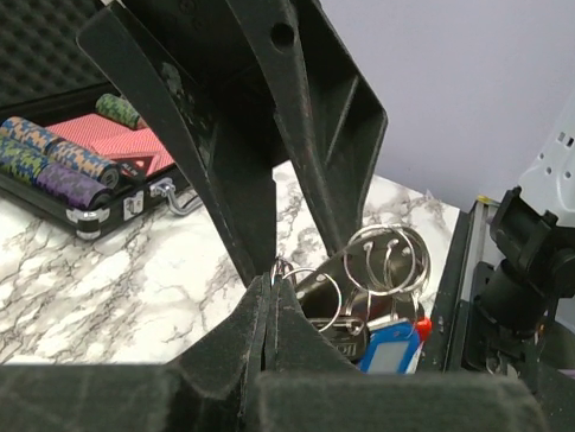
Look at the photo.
- How far is the spot at x=178, y=127 located from the spot at x=112, y=318?
Options: 26 cm | 48 cm
- 26 cm
- Going by depth from the camera, is the spot at x=178, y=127 the nearer one relative to the spot at x=112, y=318?
Options: No | Yes
- Yes
- What's the camera's distance to the spot at x=231, y=232?
Options: 37 cm | 17 cm | 166 cm | 78 cm
- 17 cm
- Given the spot at x=441, y=170 and the spot at x=353, y=303, return the one farther from the camera.
Options: the spot at x=353, y=303 | the spot at x=441, y=170
- the spot at x=441, y=170
- depth of the spot at x=531, y=310
Options: 31 cm | 46 cm | 68 cm | 21 cm
- 46 cm
- At what distance from the camera does the spot at x=70, y=343 appear?
Options: 35 cm | 80 cm | 121 cm | 53 cm
- 35 cm
